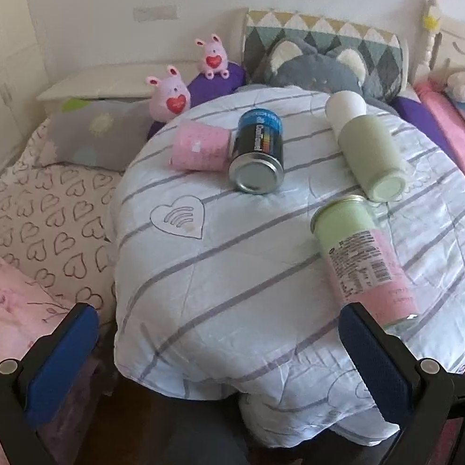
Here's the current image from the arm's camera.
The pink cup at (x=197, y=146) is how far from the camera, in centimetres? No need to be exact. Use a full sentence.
Seen from the camera, the pink cup at (x=197, y=146) lies at a depth of 34 centimetres.
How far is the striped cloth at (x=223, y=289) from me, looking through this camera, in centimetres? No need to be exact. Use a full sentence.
In this image, the depth of the striped cloth at (x=223, y=289) is roughly 27 centimetres.
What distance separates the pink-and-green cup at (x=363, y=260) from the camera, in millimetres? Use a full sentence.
The pink-and-green cup at (x=363, y=260) has a depth from the camera of 211 millimetres.
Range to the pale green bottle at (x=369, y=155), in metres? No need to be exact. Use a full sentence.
The camera sees the pale green bottle at (x=369, y=155) at a depth of 0.32 metres.
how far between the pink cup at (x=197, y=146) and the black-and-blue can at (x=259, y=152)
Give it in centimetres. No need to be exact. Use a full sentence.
A string stretched from the pink cup at (x=197, y=146) to the black-and-blue can at (x=259, y=152) would measure 8 centimetres.
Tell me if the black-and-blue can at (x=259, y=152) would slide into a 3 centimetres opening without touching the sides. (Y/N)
N
